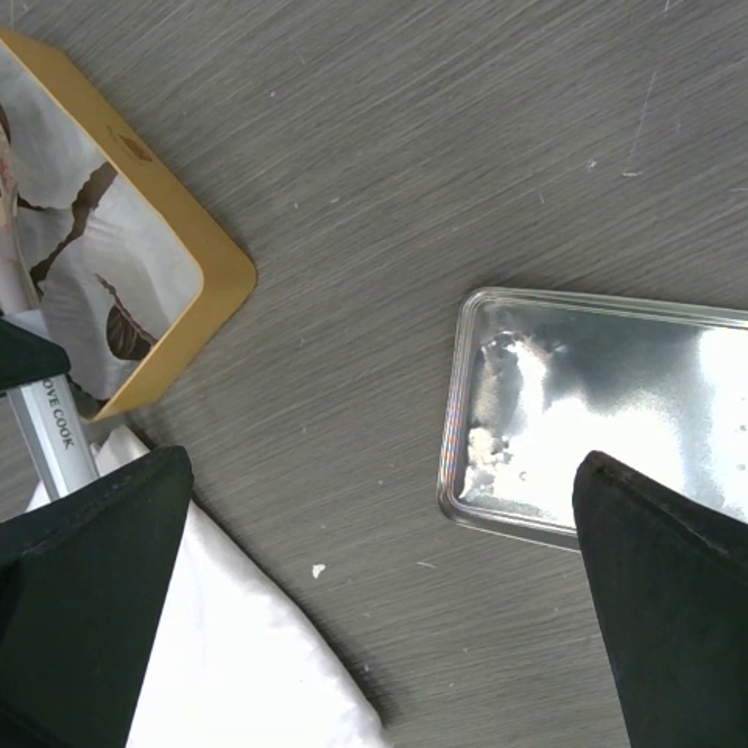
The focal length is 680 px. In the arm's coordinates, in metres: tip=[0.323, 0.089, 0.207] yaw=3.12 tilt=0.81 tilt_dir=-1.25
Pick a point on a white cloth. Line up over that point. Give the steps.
White cloth: pixel (248, 686)
Where the gripper would land: (512, 371)
Error right in the image ≈ -0.144 m
Error up in the image ≈ -0.185 m
Image right, in the arm's axes = (cos(yaw), sin(yaw)) = (cos(3.12), sin(3.12)) = (-1.000, 0.022)
Image up, in the arm's axes = (-sin(yaw), cos(yaw)) = (-0.022, -1.000)
Move = error right * image right + error up * image up = -0.144 * (-1.000, 0.022) + (-0.185) * (-0.022, -1.000) = (0.148, 0.182) m
Target = tip + move = (0.323, 0.089) + (0.148, 0.182) = (0.471, 0.271) m
Distance to move = sqrt(0.148^2 + 0.182^2) = 0.235 m
Lined up before moving (within 0.02 m)? 0.235 >= 0.02, so no
